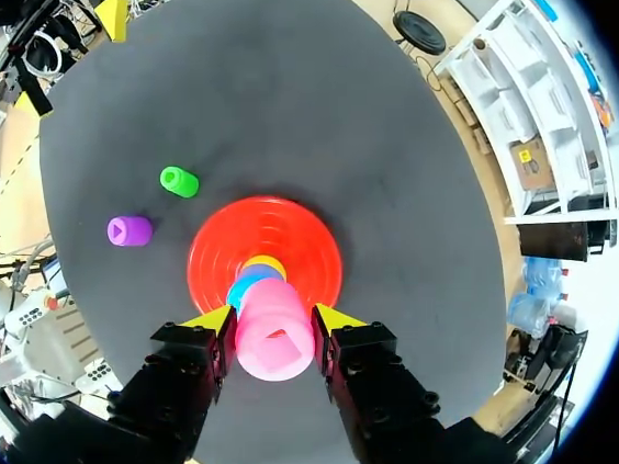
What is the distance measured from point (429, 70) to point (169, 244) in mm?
1663

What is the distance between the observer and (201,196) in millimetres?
245

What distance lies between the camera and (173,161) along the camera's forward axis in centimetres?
23.9

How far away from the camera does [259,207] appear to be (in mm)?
234

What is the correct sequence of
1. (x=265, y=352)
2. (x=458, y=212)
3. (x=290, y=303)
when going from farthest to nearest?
(x=458, y=212)
(x=290, y=303)
(x=265, y=352)

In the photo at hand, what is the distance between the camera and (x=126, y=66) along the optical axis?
218mm

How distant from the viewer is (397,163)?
0.907 ft

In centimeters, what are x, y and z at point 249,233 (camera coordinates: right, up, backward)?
(-6.1, -0.1, -23.1)

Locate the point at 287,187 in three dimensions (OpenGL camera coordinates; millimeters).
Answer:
(-25, 51, -258)

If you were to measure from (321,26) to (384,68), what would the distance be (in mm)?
124

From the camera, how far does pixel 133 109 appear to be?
0.741 feet

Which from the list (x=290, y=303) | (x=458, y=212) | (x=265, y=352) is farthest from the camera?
(x=458, y=212)

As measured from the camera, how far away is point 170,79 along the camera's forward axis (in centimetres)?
23.3

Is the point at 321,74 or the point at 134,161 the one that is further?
the point at 321,74

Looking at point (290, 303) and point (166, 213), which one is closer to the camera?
point (290, 303)

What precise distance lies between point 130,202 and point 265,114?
8.16 inches

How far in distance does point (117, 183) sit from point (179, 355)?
28.6 cm

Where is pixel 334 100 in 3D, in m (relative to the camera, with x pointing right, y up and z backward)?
(0.036, 0.169, -0.265)

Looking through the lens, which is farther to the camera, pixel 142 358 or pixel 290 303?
pixel 142 358

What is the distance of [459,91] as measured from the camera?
100.1cm

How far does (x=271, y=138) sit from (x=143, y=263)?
22.4 cm

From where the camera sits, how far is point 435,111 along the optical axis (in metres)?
0.29

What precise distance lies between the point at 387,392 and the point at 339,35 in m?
0.42
